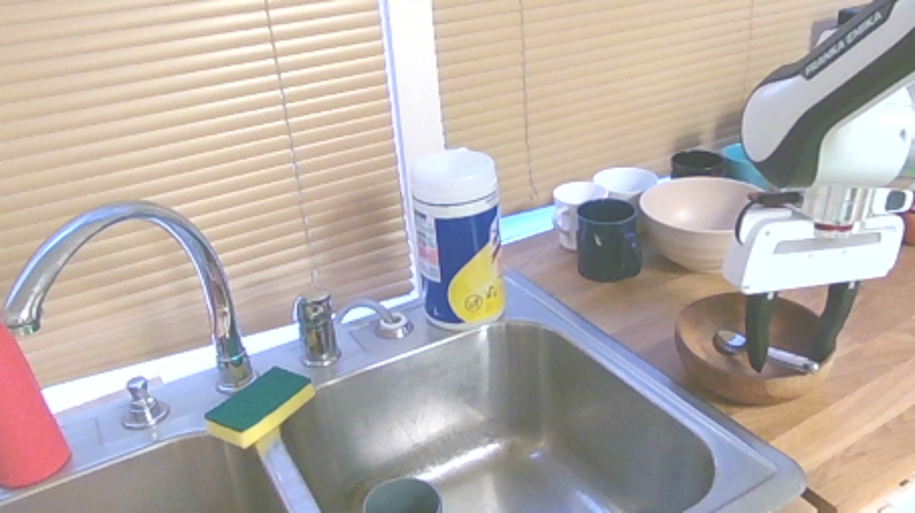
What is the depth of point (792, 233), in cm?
75.2
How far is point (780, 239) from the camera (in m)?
0.75
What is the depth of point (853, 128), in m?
0.61
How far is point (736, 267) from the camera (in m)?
0.75
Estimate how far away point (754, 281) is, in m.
0.76
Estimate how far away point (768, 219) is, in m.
0.74
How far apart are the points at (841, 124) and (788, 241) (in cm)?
20.1
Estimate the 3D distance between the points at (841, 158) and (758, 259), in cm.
15.7
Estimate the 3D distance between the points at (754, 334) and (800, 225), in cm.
12.7
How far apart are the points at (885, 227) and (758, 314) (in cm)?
15.5
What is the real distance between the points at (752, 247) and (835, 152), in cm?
15.2
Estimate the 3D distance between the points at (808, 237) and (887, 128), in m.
0.17
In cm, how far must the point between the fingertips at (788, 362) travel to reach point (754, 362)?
4.8
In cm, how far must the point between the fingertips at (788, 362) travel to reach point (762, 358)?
5.2
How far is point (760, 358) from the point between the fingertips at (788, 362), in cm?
5.4
